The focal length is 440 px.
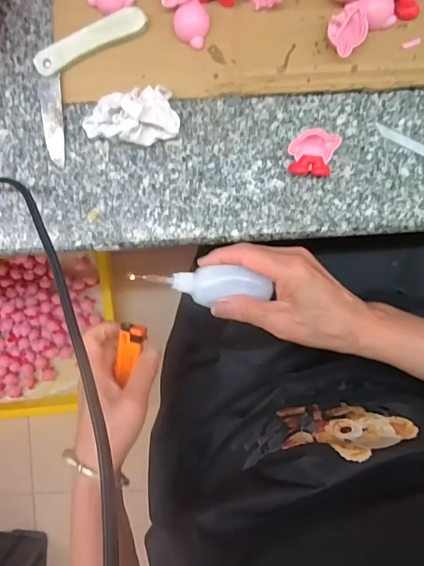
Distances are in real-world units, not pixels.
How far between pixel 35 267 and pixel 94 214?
0.809 meters

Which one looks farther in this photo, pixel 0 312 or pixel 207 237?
pixel 0 312

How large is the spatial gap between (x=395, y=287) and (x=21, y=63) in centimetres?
42.0

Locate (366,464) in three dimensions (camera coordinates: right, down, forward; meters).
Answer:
(0.092, 0.109, 0.272)

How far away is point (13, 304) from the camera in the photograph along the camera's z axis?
1.094 m

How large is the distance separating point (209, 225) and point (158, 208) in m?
0.045

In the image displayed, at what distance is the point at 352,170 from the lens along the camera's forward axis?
0.358 m

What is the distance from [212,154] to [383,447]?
24.9 centimetres

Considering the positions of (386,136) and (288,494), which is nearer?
(288,494)

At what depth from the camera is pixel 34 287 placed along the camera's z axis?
1100 millimetres

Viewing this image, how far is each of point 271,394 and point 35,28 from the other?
386mm

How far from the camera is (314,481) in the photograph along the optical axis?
26.6 cm

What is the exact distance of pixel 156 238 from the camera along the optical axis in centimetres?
36.6

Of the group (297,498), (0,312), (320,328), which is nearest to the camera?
(297,498)

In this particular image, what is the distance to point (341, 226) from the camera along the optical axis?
360 millimetres

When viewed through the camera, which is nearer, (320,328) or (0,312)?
(320,328)

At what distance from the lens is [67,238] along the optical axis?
36.8 centimetres

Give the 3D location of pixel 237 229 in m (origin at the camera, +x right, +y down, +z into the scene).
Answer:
(0.021, -0.045, 0.363)

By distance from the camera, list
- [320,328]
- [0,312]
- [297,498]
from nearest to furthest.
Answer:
[297,498], [320,328], [0,312]

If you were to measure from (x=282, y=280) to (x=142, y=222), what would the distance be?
125 mm

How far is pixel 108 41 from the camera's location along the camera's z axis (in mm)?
345

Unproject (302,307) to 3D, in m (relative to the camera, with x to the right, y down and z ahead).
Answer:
(0.068, 0.018, 0.335)

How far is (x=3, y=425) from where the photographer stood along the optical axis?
3.854ft
